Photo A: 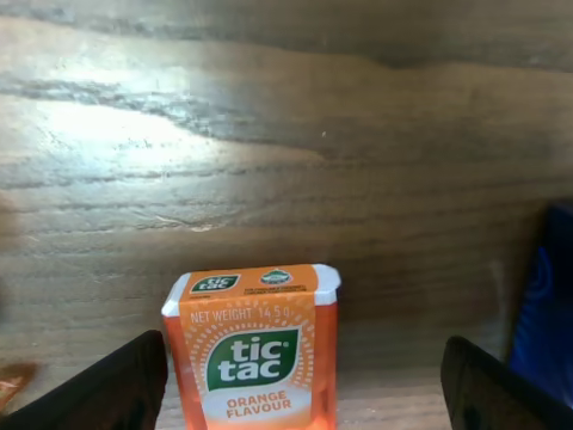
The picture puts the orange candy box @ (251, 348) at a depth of eighty-four millimetres.
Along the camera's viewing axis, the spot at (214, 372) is eighty-five millimetres out.
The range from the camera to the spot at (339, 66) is eighty-six millimetres.
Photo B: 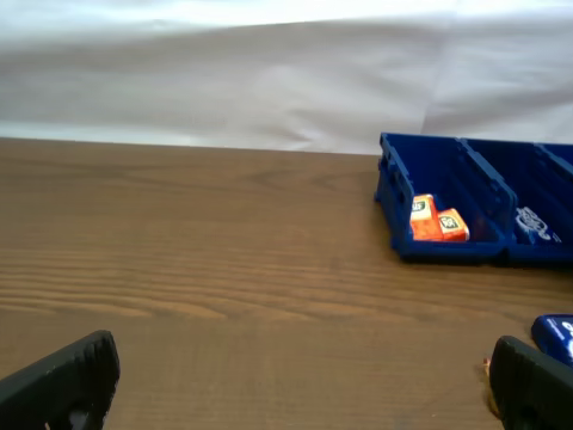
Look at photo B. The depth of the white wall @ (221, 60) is five hundred forty-three millimetres.
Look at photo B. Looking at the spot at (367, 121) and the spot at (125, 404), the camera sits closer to the spot at (125, 404).
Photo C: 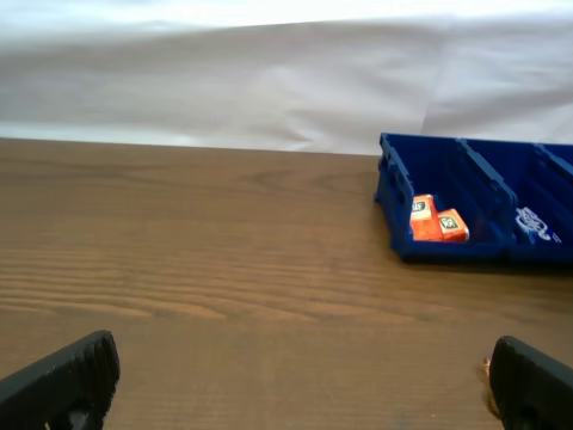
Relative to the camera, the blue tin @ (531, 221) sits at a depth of four hundred twenty-four millimetres.
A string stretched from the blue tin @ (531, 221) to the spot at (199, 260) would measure three hundred sixty-four millimetres.
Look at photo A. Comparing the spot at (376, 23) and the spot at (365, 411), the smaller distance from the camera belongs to the spot at (376, 23).
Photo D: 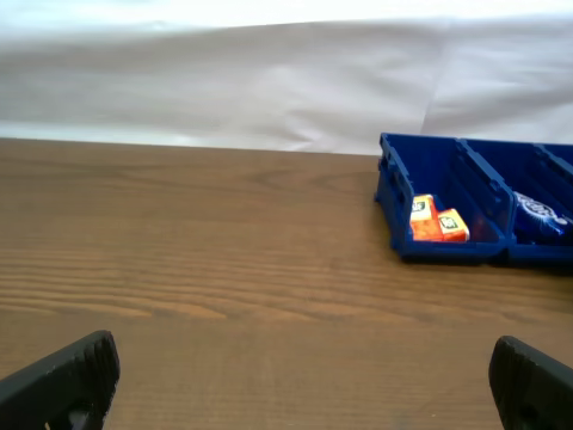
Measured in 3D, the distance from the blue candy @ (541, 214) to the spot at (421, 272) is one hundred thirty-nine millimetres.
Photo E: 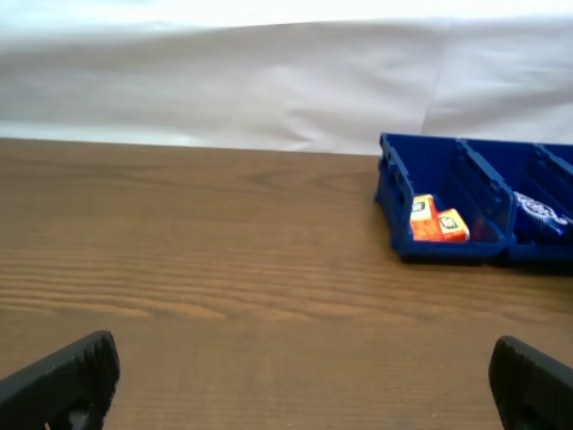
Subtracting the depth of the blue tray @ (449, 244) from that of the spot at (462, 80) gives one hundred seventy-four millimetres.
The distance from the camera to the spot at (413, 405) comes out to two hundred sixty-four millimetres.
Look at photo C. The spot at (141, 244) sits four hundred one millimetres from the camera.
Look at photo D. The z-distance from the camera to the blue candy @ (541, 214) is three hundred eighty-seven millimetres.
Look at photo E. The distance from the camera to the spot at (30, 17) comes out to five hundred twenty-five millimetres.
